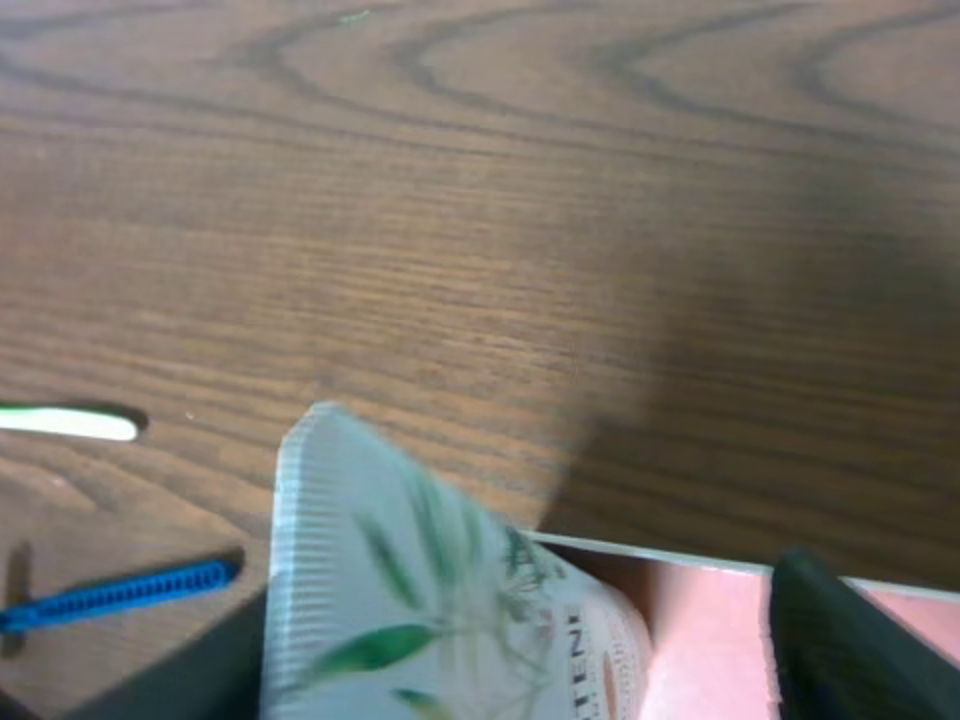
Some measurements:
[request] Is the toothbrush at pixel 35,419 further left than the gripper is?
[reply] Yes.
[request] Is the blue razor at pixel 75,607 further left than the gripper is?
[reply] Yes.
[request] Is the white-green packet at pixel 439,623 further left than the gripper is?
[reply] Yes.
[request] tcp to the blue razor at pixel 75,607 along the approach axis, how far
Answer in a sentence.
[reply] Looking down the gripper's axis, the fingertips are behind the blue razor at pixel 75,607 by 12.9 cm.
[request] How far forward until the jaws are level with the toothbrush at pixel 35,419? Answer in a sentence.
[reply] For the fingertips to be even with the toothbrush at pixel 35,419, the arm must advance 19.0 cm.
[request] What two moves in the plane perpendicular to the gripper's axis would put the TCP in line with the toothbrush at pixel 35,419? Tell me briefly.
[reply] Move the gripper 25.1 cm left and 8.1 cm down.
